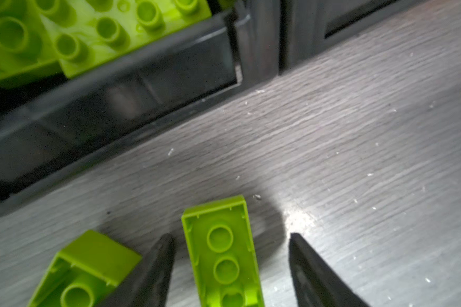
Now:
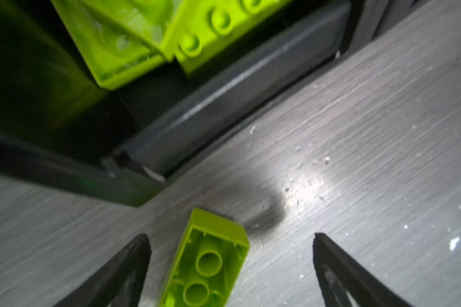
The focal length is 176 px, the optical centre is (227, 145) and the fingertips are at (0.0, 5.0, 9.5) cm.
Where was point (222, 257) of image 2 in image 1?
[94, 294]
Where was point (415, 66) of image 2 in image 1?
[375, 106]
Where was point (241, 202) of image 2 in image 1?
[150, 231]
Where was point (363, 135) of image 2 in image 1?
[304, 175]
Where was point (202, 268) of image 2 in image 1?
[70, 304]
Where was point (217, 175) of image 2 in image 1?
[126, 196]
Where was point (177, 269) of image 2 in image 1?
[35, 301]
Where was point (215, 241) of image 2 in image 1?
[87, 275]
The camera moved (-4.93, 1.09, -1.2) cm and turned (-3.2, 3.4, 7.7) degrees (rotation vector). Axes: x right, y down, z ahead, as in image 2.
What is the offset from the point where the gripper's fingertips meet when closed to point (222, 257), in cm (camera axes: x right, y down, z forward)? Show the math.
Same point in image 1: (94, 294)
Lens distortion: small
Corrected for the turn = (94, 294) rotated by (3.2, -3.4, -7.7) degrees = (105, 301)
Disparity in x = 105 − 222 = -117 px
Pixels from centre = 105 − 227 = -122 px
Depth = (focal length × move right − pixels from centre × move ahead) / disparity = (176 × (-4.93) − (-122) × (-1.2)) / (-117) = (-867.68 − 146.4) / (-117) = -1014.08 / (-117) = 8.7 cm
Right of the camera ≈ -0.3 cm
Down from the camera ≈ 5.1 cm
From the fingertips = (right, down, depth) − fingertips = (-0.3, 5.1, 8.7) − (0.0, 5.0, 9.5) = (-0.3, 0.1, -0.8) cm
Would the fingertips close on that exact spot? yes
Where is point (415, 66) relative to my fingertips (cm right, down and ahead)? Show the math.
Same point in image 1: (375, 106)
Lens distortion: small
Corrected for the turn = (375, 106) rotated by (3.2, -3.4, -7.7) degrees = (353, 79)
Disparity in x = 353 − 415 = -62 px
Pixels from centre = 353 − 227 = 126 px
Depth = (focal length × move right − pixels from centre × move ahead) / disparity = (176 × (-4.93) − 126 × (-1.2)) / (-62) = (-867.68 − (-151.2)) / (-62) = -716.48 / (-62) = 11.6 cm
Right of the camera ≈ 12.4 cm
Down from the camera ≈ -4.9 cm
From the fingertips = (right, down, depth) − fingertips = (12.4, -4.9, 11.6) − (0.0, 5.0, 9.5) = (12.4, -9.9, 2.1) cm
Would the fingertips close on that exact spot? no
